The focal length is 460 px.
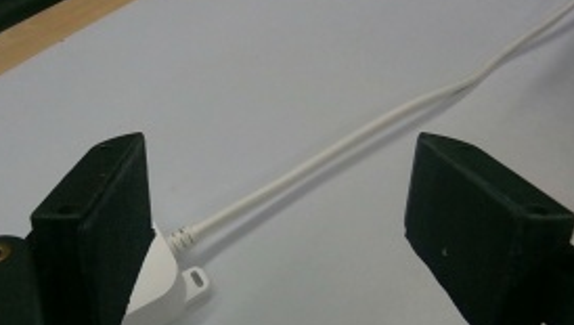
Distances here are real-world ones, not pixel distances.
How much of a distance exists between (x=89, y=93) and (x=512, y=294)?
1.190 feet

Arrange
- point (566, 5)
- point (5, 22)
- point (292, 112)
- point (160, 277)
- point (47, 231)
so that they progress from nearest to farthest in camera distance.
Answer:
point (47, 231), point (160, 277), point (292, 112), point (566, 5), point (5, 22)

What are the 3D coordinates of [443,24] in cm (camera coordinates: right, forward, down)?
(13.9, 43.0, -12.4)

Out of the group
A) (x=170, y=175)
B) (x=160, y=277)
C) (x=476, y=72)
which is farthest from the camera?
(x=476, y=72)

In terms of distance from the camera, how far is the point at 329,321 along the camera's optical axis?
0.792ft

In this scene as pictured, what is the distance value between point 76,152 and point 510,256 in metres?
0.313

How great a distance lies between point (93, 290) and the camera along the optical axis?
0.242 feet

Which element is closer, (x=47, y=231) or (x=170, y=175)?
(x=47, y=231)

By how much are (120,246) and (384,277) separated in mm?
201

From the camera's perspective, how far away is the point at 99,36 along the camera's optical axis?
42.5 cm

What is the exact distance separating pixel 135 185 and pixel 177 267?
142 mm

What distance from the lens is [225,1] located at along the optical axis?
1.523 ft

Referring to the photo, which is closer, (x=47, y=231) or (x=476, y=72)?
(x=47, y=231)

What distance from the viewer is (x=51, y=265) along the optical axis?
0.072 meters

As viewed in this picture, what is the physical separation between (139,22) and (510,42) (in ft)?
1.094

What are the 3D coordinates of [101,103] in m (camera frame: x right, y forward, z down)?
(-0.151, 0.361, -0.048)

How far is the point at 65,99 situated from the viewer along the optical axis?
1.193ft

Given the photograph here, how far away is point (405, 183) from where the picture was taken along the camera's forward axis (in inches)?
12.03

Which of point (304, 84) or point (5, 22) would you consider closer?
point (304, 84)

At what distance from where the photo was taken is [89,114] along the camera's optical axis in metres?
0.352

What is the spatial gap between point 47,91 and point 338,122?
24.4 centimetres

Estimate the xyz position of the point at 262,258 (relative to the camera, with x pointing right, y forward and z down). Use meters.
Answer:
(-0.015, 0.266, 0.057)

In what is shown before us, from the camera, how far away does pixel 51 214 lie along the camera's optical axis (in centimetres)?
7.1
